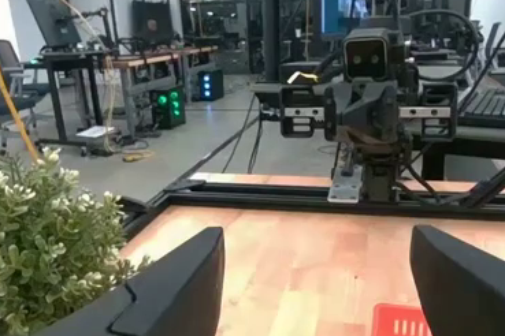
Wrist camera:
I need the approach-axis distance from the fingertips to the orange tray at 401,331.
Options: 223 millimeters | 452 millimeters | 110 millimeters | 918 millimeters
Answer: 223 millimeters
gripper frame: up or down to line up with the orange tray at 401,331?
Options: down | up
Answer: down
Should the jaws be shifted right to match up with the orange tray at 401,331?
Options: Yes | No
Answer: Yes
